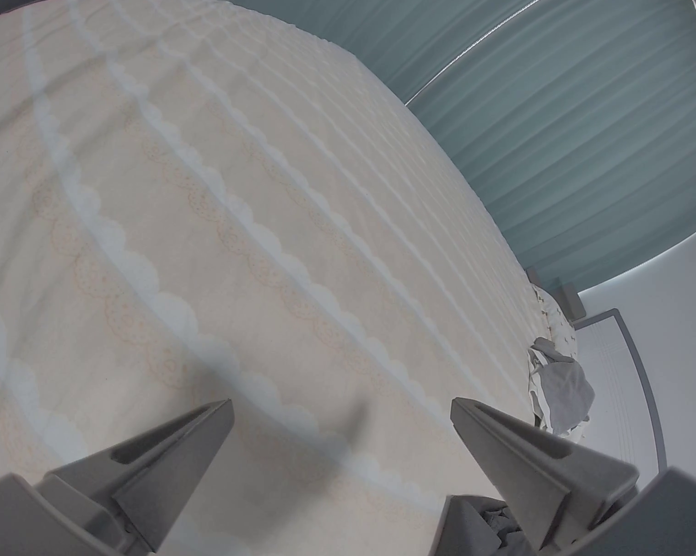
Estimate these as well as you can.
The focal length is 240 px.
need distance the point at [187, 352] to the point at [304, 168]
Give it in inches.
7.3
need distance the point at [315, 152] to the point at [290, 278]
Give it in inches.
6.4
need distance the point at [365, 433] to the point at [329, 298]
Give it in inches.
3.7
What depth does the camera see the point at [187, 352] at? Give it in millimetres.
95
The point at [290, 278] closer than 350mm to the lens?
Yes
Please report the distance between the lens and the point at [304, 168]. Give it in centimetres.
21.4
